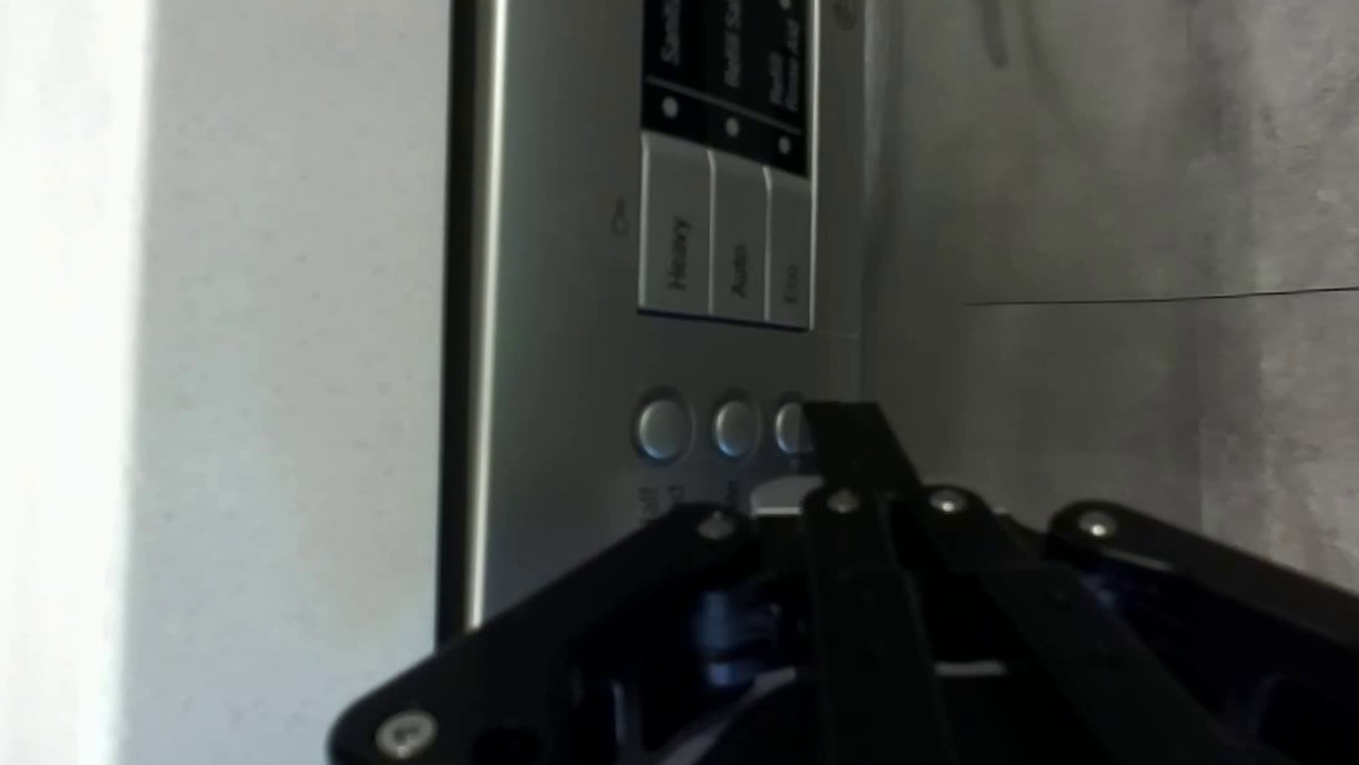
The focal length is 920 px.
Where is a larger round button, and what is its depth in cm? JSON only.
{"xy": [663, 423], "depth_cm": 14.8}
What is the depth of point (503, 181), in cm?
12.7
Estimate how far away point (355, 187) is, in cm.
11.1
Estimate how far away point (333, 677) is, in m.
0.11
